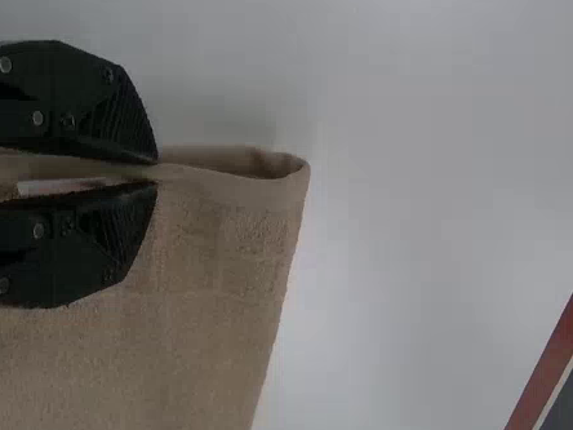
(1) From where this photo was taken, how far away is the spot at pixel (447, 27), in cm? A rough figure will do. Digits only.
Solution: 26
(2) Under 60 centimetres from the camera, the spot at pixel (247, 360)?
Solution: yes
(3) Okay, the spot at pixel (350, 5) versus the spot at pixel (562, 320): which one's closer to the camera?
Solution: spot at pixel (350, 5)
(4) how much deeper in the frame is the spot at pixel (138, 307) than the spot at pixel (35, 22)
Measure in cm. A rough figure will do. Digits only.
Solution: 7
